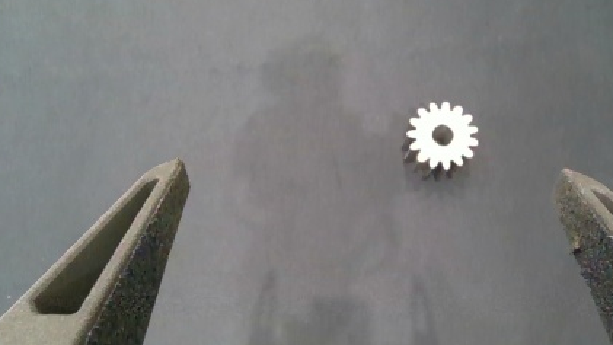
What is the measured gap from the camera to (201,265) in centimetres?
35.3

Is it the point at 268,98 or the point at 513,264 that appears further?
the point at 268,98

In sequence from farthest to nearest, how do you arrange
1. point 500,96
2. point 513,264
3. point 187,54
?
1. point 187,54
2. point 500,96
3. point 513,264

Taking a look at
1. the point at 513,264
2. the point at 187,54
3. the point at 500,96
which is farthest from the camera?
the point at 187,54

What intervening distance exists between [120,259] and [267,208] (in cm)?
27.3

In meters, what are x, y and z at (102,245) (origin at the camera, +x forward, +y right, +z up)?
(0.093, -0.040, -0.014)

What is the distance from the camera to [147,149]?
37.6cm

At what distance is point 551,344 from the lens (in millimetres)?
323

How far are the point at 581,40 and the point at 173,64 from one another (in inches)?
13.07

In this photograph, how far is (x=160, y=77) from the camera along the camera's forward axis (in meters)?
0.390

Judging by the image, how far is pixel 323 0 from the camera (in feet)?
1.306

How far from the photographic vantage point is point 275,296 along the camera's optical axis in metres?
0.345

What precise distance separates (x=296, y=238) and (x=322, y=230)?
0.020 meters

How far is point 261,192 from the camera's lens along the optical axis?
1.192ft

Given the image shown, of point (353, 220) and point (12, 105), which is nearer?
point (353, 220)

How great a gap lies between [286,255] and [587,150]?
9.68 inches

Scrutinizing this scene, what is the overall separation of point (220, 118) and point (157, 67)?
68 mm

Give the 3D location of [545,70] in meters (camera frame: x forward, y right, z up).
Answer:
(0.372, 0.192, 0.082)

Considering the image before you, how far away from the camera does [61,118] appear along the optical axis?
386 millimetres

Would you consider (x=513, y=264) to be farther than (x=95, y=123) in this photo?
No

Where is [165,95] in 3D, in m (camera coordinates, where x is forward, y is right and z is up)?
(0.386, -0.112, 0.061)

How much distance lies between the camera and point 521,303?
33.1 cm

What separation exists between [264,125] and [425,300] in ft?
0.593
